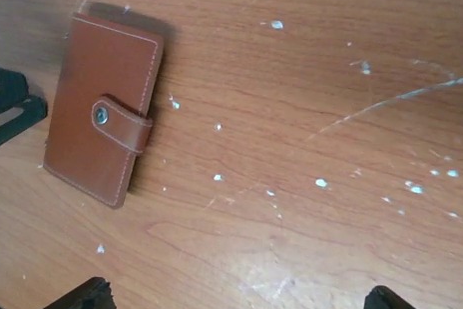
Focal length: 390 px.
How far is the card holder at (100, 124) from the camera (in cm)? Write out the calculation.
True size ≈ 10.3 cm
Edges: (85, 192), (122, 25)
Size in pixels = √((122 - 85)² + (192 - 25)²) = 171 px
Distance from the camera = focal length · true size / size in pixels = 390 · 10.3 / 171 = 23.5 cm
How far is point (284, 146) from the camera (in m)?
0.19
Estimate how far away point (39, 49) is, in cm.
28.4
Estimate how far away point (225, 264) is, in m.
0.21
